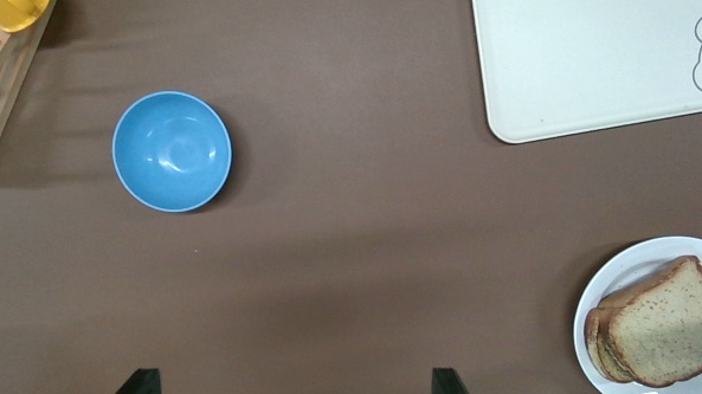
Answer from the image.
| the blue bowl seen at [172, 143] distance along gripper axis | 395mm |
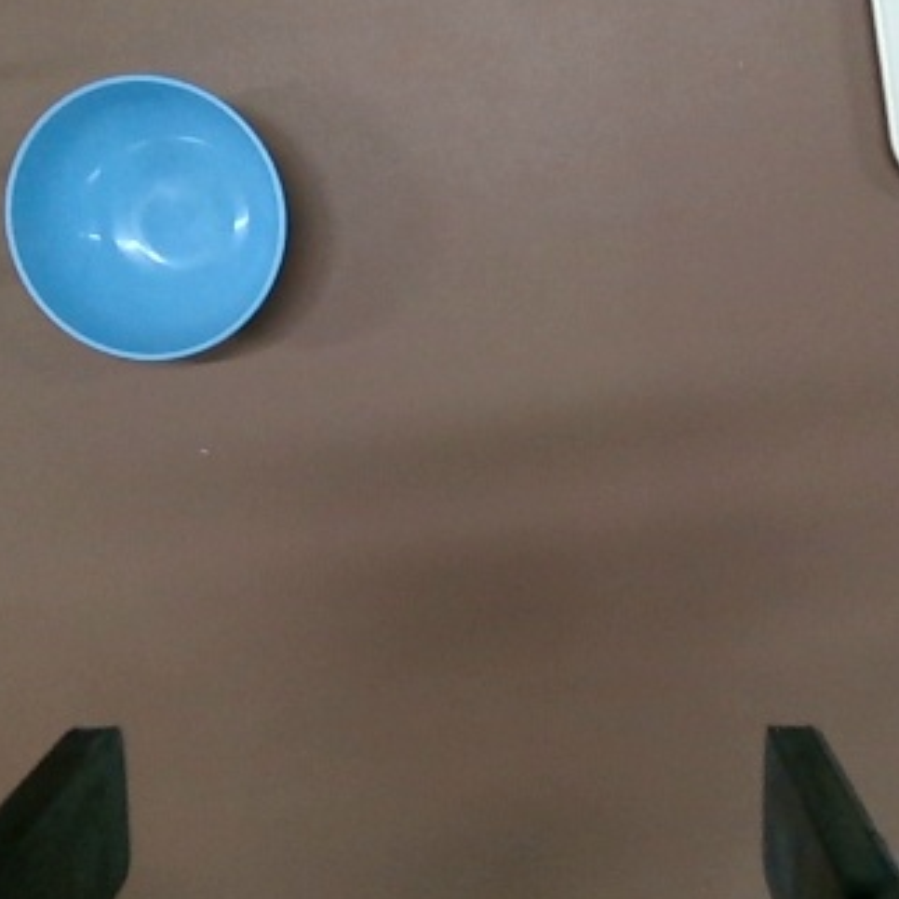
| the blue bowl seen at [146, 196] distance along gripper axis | 395mm |
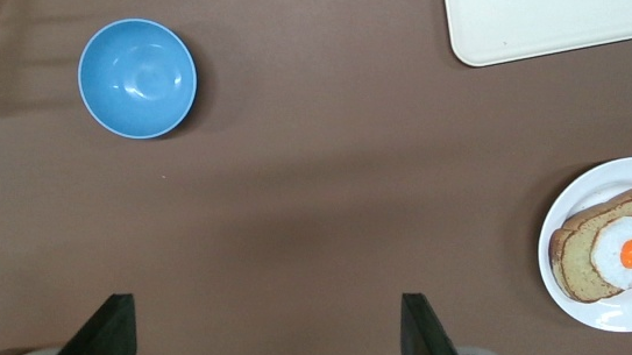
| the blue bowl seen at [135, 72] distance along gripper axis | 390mm |
